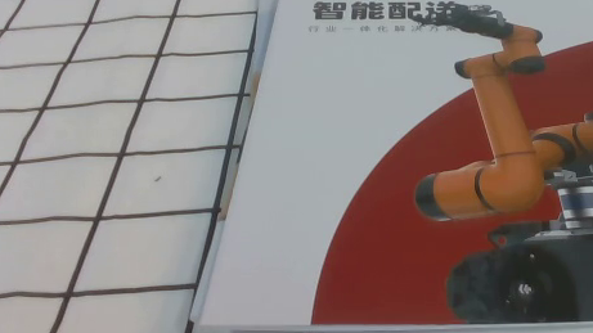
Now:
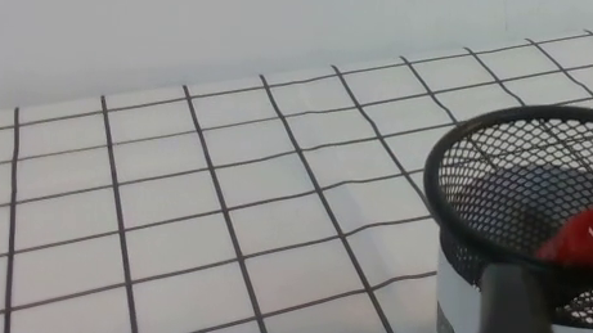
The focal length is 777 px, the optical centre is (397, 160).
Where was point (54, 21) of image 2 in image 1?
out of view
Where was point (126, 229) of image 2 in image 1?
out of view
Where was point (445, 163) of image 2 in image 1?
out of view
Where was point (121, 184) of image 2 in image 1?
out of view
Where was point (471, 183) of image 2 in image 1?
out of view
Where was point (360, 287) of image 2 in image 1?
out of view
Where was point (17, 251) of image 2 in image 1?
out of view
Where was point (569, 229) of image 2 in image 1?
out of view
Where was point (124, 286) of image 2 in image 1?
out of view
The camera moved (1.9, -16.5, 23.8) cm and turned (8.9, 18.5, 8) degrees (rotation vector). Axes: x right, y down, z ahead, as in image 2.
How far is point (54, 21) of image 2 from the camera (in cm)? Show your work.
Same point in image 1: out of view, so can't triangulate
Depth ≈ 46.1 cm
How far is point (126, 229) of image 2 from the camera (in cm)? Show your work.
Same point in image 1: out of view, so can't triangulate
Depth ≈ 37.3 cm
